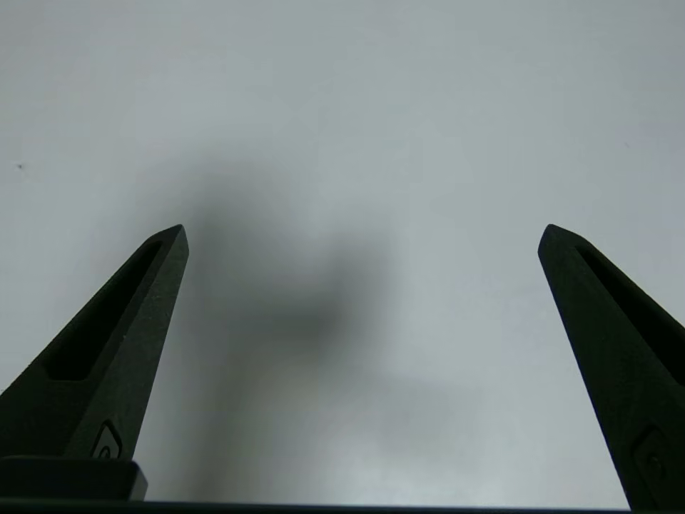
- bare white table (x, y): column 362, row 86
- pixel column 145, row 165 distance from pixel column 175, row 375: 14.0 cm
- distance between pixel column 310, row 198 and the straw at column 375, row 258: Not visible
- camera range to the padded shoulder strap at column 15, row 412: Can't see any padded shoulder strap
